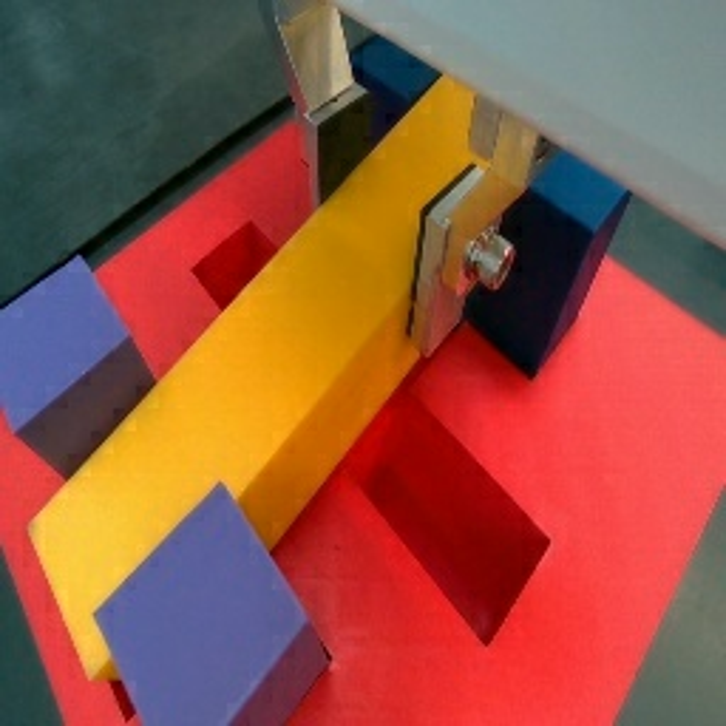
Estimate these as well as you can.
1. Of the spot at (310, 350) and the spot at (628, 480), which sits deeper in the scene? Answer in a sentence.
The spot at (628, 480) sits farther back.
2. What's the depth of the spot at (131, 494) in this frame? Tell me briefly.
About 108mm.
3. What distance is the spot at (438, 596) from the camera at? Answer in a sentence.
It's 135mm away.
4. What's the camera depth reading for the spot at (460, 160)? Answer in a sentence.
The depth is 138mm.
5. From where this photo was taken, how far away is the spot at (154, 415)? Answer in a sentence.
The camera is 115mm from the spot at (154, 415).
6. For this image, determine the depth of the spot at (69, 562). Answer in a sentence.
Its depth is about 104mm.
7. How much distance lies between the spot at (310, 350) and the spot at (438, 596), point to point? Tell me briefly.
roughly 69mm
